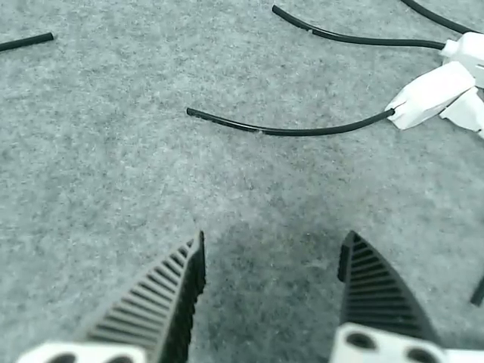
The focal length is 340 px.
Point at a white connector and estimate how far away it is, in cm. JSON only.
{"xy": [429, 94], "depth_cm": 20.3}
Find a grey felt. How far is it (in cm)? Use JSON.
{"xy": [113, 177], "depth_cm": 18.4}
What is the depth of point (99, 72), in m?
0.214
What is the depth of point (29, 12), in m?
0.230
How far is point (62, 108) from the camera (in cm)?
19.8
